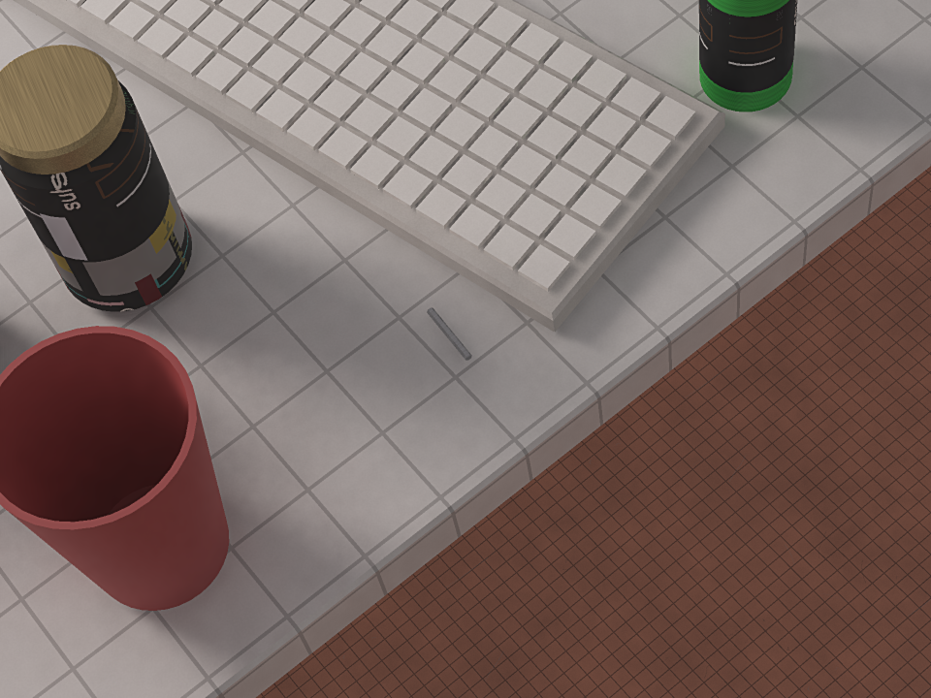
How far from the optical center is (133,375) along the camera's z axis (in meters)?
0.744

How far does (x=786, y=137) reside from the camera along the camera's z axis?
0.867 meters

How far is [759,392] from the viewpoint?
1.732 meters

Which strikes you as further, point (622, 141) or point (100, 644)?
point (622, 141)

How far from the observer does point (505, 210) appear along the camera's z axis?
2.768ft

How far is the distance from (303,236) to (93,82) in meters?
0.139

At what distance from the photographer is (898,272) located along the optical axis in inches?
69.90

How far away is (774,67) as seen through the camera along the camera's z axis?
2.792 ft

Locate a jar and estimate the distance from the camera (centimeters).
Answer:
(90, 178), 76.8 centimeters

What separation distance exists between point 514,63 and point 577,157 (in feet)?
0.200

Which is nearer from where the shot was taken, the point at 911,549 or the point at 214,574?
the point at 214,574

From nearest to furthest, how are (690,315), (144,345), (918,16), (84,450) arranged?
1. (144,345)
2. (84,450)
3. (690,315)
4. (918,16)

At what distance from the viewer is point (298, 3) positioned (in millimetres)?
913

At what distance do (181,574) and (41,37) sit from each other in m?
0.318

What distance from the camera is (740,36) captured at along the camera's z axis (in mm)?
828

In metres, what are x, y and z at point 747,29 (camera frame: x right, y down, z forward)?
(0.121, -0.137, 0.823)

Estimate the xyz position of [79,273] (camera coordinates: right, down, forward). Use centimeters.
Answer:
(-16.7, -3.2, 82.8)

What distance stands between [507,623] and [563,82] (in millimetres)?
855
